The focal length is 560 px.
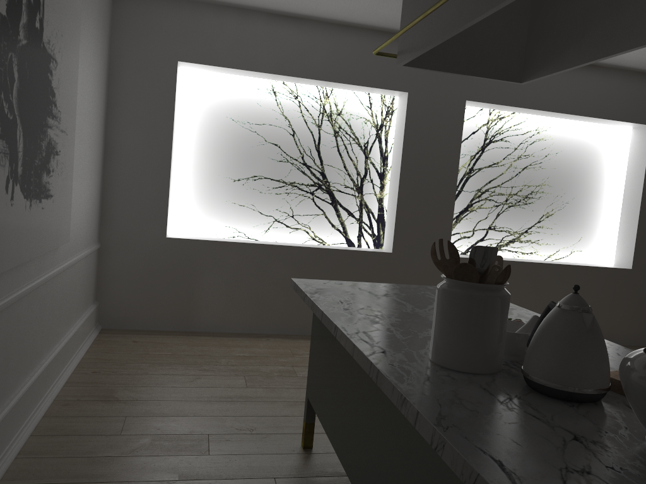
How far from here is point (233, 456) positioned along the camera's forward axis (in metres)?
2.29

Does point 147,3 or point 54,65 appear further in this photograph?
point 147,3

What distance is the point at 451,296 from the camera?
130cm

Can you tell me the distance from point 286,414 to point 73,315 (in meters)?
1.43

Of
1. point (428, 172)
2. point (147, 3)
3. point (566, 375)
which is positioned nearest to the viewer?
point (566, 375)

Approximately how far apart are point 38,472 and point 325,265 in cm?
263

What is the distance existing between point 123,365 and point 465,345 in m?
2.54

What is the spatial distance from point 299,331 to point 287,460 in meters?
2.07

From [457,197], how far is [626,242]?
159 cm

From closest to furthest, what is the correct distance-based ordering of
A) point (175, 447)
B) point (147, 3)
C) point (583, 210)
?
point (175, 447)
point (147, 3)
point (583, 210)

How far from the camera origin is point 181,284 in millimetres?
4128

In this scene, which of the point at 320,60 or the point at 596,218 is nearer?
the point at 320,60

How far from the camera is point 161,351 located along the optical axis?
3612mm

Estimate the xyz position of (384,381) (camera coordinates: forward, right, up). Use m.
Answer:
(1.22, 0.13, -0.30)

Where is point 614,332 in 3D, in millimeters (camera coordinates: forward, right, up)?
(4985, 2600, -807)

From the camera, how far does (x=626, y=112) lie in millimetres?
4779

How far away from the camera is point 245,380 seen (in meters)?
3.21

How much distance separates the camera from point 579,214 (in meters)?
5.25

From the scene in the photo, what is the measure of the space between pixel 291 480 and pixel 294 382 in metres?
1.10

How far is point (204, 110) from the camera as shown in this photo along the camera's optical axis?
14.5ft

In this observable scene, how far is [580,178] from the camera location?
5212 millimetres

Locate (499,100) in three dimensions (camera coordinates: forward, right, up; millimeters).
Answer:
(4522, 1430, 1145)

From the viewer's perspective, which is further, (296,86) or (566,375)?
(296,86)
